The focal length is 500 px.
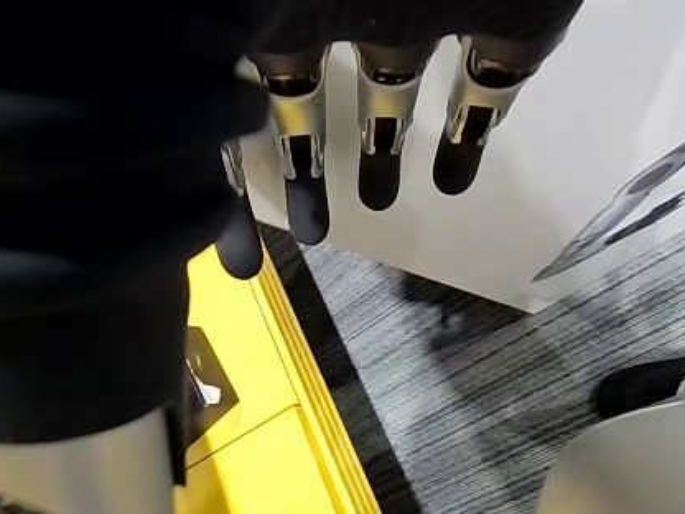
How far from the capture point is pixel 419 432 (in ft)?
2.011

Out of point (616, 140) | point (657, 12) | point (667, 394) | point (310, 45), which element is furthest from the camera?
point (667, 394)

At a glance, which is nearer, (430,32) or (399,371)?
(430,32)

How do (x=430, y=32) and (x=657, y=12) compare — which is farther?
(x=657, y=12)

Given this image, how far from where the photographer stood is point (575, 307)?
21.18 inches

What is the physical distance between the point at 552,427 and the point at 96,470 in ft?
1.856

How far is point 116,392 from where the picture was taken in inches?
2.17

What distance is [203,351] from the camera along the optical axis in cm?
51.1

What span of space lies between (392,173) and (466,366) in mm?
487

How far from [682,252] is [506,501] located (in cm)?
32.8

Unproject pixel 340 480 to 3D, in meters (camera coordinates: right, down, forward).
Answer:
(-0.004, 0.207, 0.447)

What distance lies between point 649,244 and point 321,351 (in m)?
0.424

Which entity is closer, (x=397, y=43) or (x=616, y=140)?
(x=397, y=43)

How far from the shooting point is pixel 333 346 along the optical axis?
69.2 centimetres

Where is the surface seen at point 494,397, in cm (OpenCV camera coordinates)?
(17.7, 16.5, 56.9)

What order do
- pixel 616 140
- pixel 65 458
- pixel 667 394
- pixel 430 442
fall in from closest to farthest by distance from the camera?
pixel 65 458
pixel 616 140
pixel 667 394
pixel 430 442

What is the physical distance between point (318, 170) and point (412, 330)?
0.509 m

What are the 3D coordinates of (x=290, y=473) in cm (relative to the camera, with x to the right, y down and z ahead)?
(-5.0, 20.5, 45.6)

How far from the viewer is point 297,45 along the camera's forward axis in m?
0.081

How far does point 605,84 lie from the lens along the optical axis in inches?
7.34

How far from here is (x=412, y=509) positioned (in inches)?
23.90

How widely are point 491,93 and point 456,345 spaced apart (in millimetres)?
523

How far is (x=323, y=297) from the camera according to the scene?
707 millimetres
